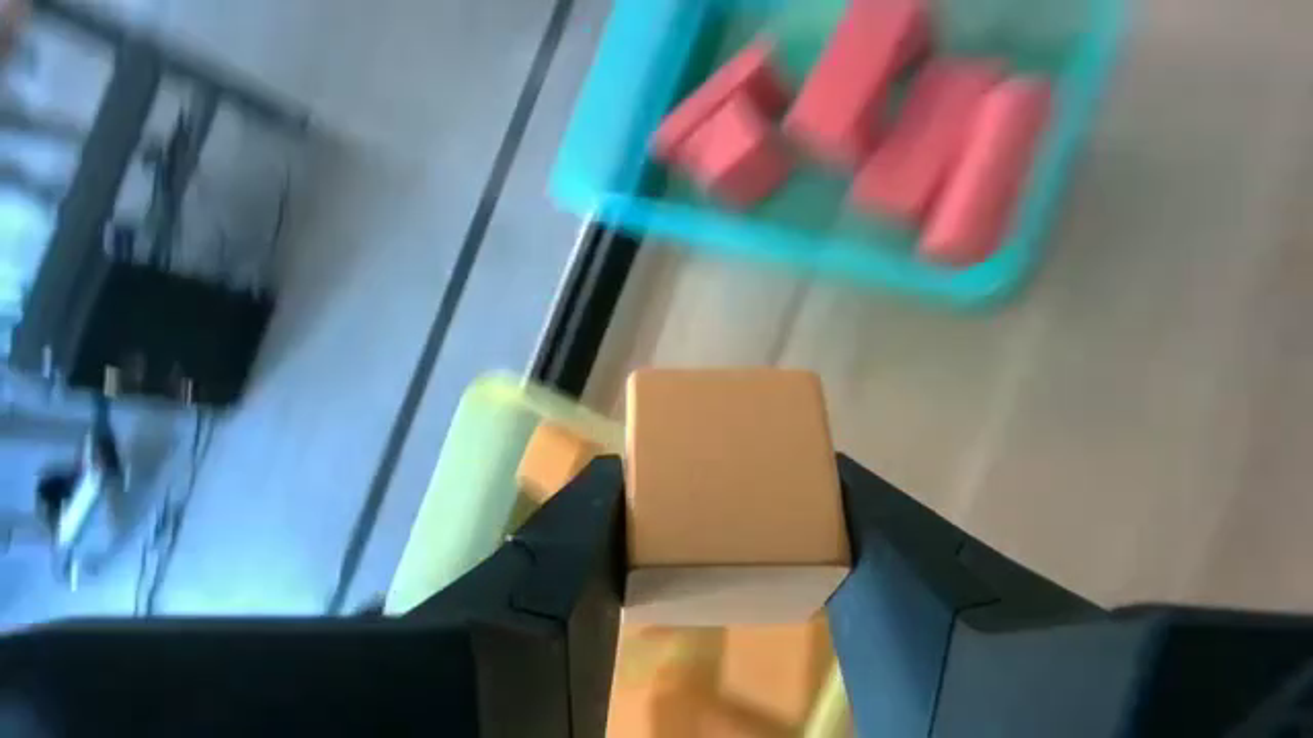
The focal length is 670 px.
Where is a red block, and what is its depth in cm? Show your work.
Location: (977, 203)
Edges: (961, 158), (1022, 184)
Apparent size = √((1022 − 961)² + (184 − 158)²) = 66 px
Real size ≈ 2.2 cm
Depth = focal length × real size / apparent size = 670 × 2.2 / 66 = 22.3 cm
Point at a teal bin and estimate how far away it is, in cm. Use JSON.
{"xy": [671, 39], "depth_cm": 30.5}
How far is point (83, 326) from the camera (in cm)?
242.6
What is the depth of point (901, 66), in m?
0.248
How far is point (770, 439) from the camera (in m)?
0.093
